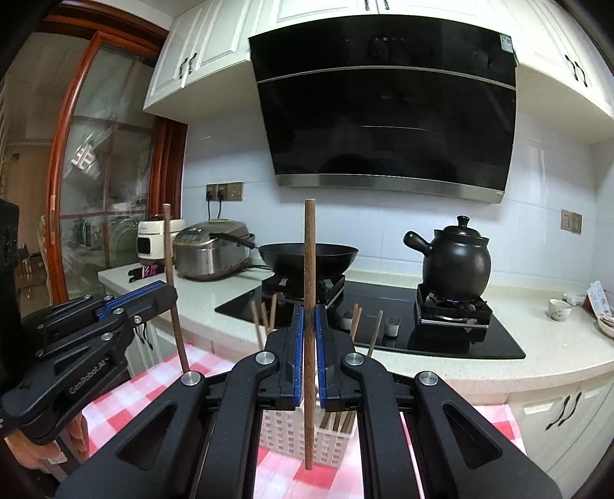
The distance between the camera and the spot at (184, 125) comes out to 46.2 inches.
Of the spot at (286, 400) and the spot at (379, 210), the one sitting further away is the spot at (379, 210).
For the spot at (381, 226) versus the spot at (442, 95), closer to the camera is the spot at (442, 95).
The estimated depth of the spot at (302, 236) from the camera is 40.7 inches.
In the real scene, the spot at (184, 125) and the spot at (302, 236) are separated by 41.4 inches, point to point.
